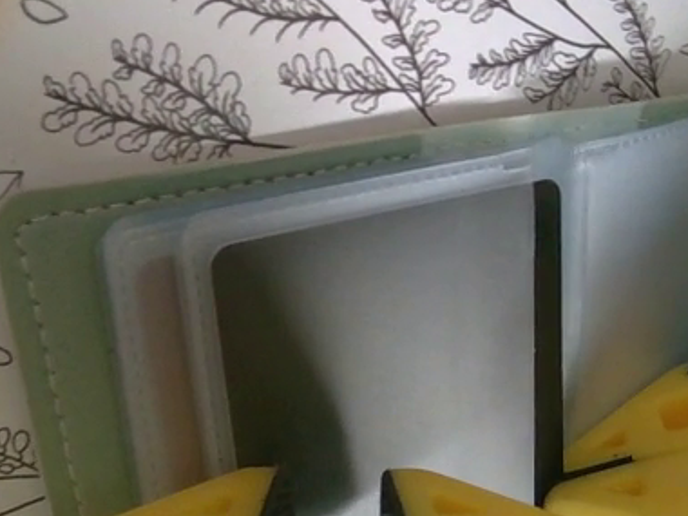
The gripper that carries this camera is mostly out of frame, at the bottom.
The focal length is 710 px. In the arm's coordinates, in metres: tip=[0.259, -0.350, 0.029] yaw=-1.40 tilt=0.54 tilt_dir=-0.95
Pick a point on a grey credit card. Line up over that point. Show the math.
Grey credit card: at (386, 350)
Where the gripper would land: (306, 473)
Error right in the image ≈ 0.013 m
Error up in the image ≈ 0.016 m
Image right, in the arm's axes = (cos(yaw), sin(yaw)) = (cos(-1.40), sin(-1.40)) = (0.170, -0.985)
Image up, in the arm's axes = (-sin(yaw), cos(yaw)) = (0.985, 0.170)
Move = error right · image right + error up · image up = 0.013 · (0.170, -0.985) + 0.016 · (0.985, 0.170) = (0.018, -0.010) m
Target = tip + move = (0.259, -0.350) + (0.018, -0.010) = (0.277, -0.360) m
Length of the move = √(0.018² + (-0.010)²) = 0.021 m
Lined up before moving (within 0.02 m)? 0.021 ≥ 0.02, so no
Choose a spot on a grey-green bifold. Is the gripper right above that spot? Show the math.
Grey-green bifold: at (62, 350)
Where the gripper would land: (306, 473)
Error right in the image ≈ -0.030 m
Error up in the image ≈ 0.024 m
Image right, in the arm's axes = (cos(yaw), sin(yaw)) = (cos(-1.40), sin(-1.40)) = (0.170, -0.985)
Image up, in the arm's axes = (-sin(yaw), cos(yaw)) = (0.985, 0.170)
Move = error right · image right + error up · image up = -0.030 · (0.170, -0.985) + 0.024 · (0.985, 0.170) = (0.019, 0.034) m
Target = tip + move = (0.259, -0.350) + (0.019, 0.034) = (0.278, -0.316) m
Length of the move = √(0.019² + 0.034²) = 0.039 m
Lined up (within 0.02 m)? 0.039 ≥ 0.02, so no
